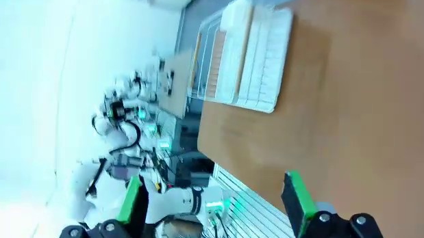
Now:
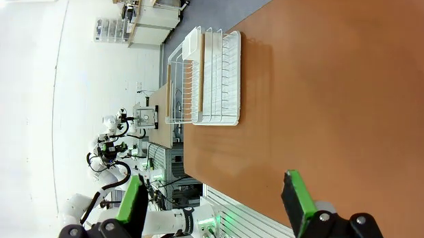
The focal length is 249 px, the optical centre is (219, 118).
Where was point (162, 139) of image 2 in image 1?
[174, 108]
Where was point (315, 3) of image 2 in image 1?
[391, 1]
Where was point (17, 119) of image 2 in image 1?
[26, 67]
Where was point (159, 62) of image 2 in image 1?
[178, 27]
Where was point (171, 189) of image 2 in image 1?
[177, 161]
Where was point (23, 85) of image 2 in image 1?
[37, 34]
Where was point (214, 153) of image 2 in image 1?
[238, 136]
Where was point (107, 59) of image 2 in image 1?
[126, 16]
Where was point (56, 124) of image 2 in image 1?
[65, 76]
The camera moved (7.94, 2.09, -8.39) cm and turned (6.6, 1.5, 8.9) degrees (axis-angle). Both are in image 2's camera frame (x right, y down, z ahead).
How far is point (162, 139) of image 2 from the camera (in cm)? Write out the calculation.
Match in image 1: (174, 108)
Lens distortion: small
Corrected for the turn = (174, 108) rotated by (-6.6, -1.5, -8.9) degrees = (168, 144)
Parallax in x = 168 - 162 = 6 px, too small to triangulate
Depth ≈ 237.6 cm
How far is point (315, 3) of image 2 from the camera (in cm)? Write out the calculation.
Match in image 1: (391, 1)
Lens distortion: too large to triangulate
Depth ≈ 48.8 cm
